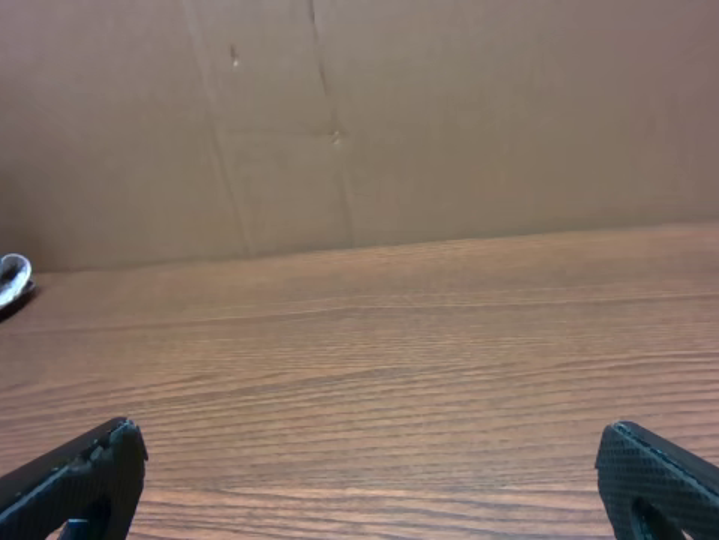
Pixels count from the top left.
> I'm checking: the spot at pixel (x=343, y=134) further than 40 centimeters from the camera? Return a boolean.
True
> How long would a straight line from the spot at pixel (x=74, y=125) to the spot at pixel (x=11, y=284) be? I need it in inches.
Approximately 8.5 inches.
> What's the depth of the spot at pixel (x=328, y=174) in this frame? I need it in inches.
24.4 inches from the camera.
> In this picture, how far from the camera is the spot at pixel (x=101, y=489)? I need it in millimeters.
Close to 81 millimeters.
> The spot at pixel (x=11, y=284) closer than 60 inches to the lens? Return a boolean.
True
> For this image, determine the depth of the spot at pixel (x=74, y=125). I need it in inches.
About 24.3 inches.
